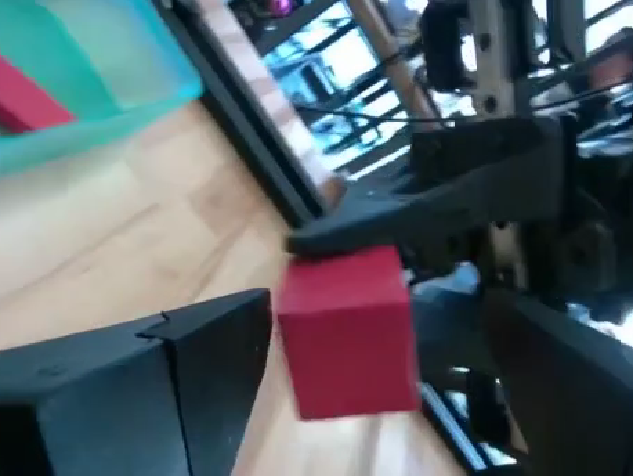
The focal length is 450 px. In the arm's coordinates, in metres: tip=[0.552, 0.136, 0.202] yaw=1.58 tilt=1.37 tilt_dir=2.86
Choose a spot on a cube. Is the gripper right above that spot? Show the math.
Cube: at (347, 330)
Going straight down, the gripper lands: left of the image
Error right in the image ≈ -0.011 m, after correcting for the viewing angle (in raw pixels, the point is right of the landing spot)
Error up in the image ≈ -0.012 m
Image right, in the arm's axes = (cos(yaw), sin(yaw)) = (cos(1.58), sin(1.58)) = (-0.009, 1.000)
Image up, in the arm's axes = (-sin(yaw), cos(yaw)) = (-1.000, -0.009)
Move = error right × image right + error up × image up = -0.011 × (-0.009, 1.000) + (-0.012) × (-1.000, -0.009) = (0.012, -0.011) m
Goal = tip + move = (0.552, 0.136) + (0.012, -0.011) = (0.564, 0.125) m
Length of the move = √(0.012² + (-0.011)²) = 0.016 m
Lined up (within 0.02 m)? 0.016 < 0.02, so yes
